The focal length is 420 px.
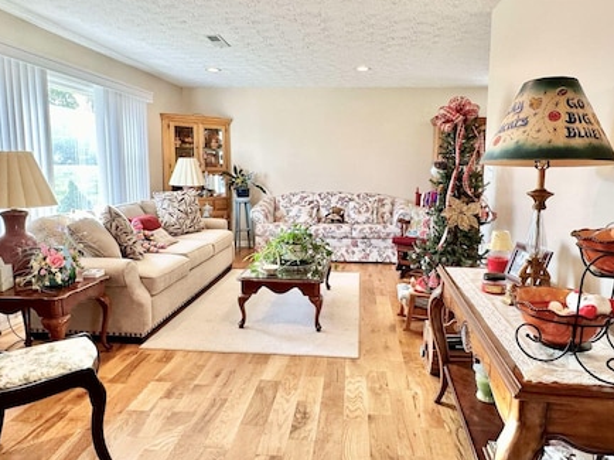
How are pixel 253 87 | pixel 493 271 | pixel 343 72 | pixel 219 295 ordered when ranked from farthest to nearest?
pixel 253 87, pixel 343 72, pixel 219 295, pixel 493 271

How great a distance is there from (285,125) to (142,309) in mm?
4122

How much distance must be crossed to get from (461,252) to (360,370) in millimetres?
1044

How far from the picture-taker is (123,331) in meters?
3.20

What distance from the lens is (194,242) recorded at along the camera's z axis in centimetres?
437

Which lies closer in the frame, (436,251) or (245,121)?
(436,251)

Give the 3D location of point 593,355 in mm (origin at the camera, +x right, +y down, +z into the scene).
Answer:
(772, 337, 1102)

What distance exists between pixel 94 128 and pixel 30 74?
3.55ft

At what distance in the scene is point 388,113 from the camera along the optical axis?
6.28m

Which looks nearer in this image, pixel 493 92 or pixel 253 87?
pixel 493 92

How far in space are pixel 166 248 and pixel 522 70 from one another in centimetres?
333

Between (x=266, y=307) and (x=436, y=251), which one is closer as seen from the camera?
(x=436, y=251)

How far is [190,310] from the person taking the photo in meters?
3.82

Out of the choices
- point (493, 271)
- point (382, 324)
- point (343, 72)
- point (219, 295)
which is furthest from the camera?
point (343, 72)

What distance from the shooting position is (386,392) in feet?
8.01

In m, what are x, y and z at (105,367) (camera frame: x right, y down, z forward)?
(-1.30, 0.88, 2.83)

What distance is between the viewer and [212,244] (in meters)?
4.54

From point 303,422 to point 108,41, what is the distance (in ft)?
12.6

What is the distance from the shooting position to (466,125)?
2716 mm

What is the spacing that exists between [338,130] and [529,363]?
18.7 feet

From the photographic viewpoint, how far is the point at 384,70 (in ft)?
16.3

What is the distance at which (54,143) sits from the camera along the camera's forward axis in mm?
4101

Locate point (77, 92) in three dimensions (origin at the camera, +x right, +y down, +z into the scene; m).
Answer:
(-2.36, -1.43, 4.45)
